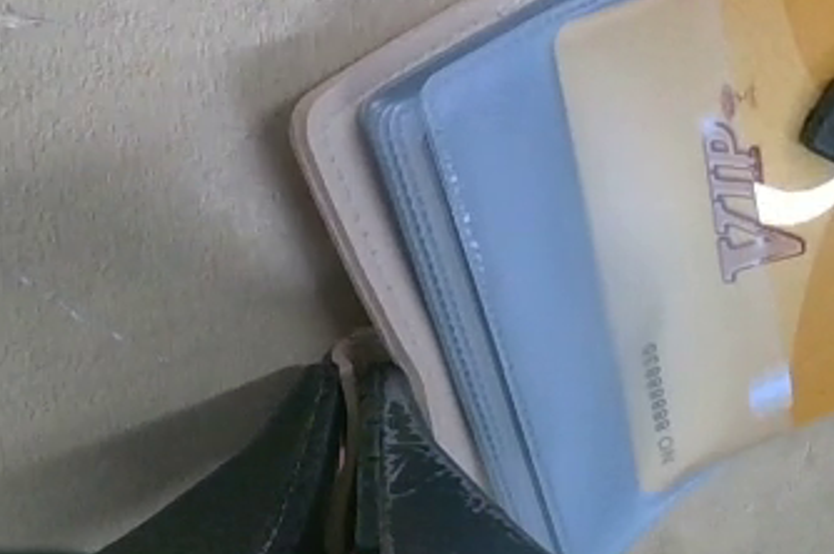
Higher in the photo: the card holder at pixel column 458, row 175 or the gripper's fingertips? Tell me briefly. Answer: The card holder at pixel column 458, row 175 is higher in the photo.
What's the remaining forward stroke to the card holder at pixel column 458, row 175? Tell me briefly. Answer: I'd say 0.011 metres.
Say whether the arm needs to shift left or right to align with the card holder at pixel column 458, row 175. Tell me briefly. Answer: Looks like right.
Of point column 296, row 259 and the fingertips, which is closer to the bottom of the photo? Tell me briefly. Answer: The fingertips are nearer the bottom of the photo than point column 296, row 259.
